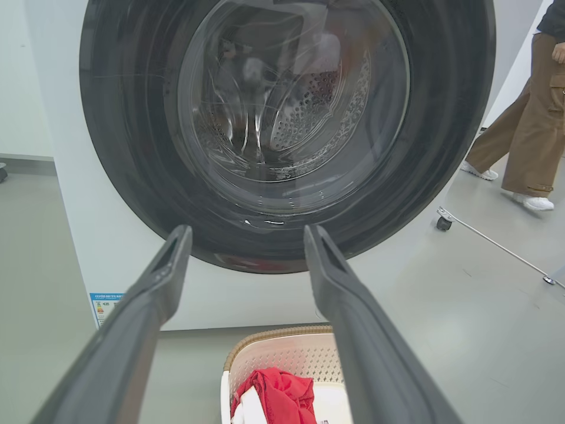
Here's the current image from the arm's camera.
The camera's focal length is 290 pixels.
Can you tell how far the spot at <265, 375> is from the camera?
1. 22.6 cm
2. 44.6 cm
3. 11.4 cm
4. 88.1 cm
2
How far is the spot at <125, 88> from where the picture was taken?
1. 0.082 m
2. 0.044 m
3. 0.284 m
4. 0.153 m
3
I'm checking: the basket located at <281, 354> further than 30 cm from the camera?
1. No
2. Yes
2
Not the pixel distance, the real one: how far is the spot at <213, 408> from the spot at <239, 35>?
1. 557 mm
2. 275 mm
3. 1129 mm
1
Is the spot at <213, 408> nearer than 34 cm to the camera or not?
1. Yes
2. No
2
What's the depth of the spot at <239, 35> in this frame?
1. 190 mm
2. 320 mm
2
